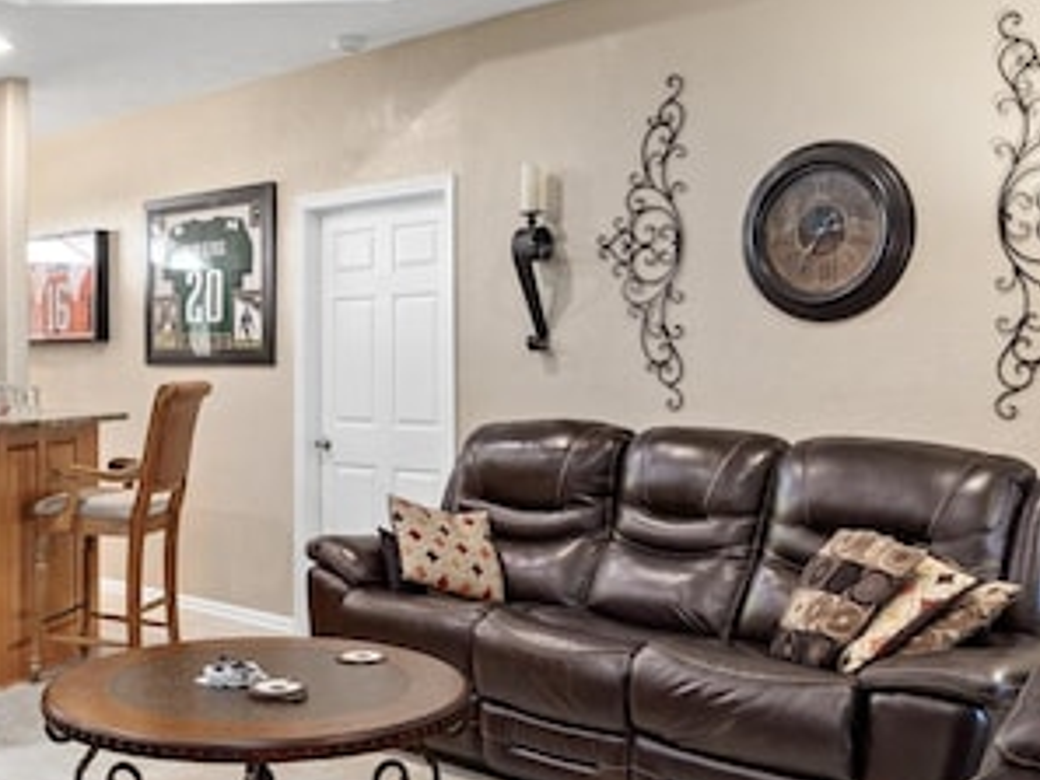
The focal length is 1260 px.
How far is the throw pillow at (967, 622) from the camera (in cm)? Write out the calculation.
Opposite edges: (922, 654), (1011, 582)
Physical size ≈ 29.8 cm
Size in the image = sqrt((1011 - 922)^2 + (654 - 582)^2) = 114 px
Distance = focal length * physical size / size in the image = 1260 * 29.8 / 114 = 329.4 cm
